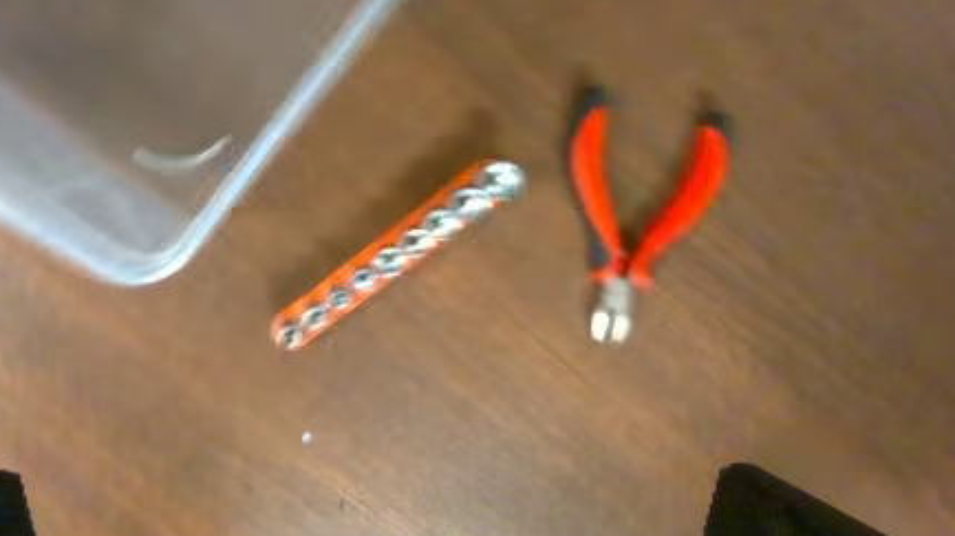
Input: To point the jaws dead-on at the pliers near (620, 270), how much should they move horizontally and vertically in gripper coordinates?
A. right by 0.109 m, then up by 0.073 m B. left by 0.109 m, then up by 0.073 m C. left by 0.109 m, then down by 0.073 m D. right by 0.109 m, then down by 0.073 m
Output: D
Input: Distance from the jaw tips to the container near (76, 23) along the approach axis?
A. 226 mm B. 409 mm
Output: A
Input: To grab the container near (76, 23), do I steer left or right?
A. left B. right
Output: A
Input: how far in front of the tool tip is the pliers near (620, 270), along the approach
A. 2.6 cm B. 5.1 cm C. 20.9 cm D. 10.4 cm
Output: C
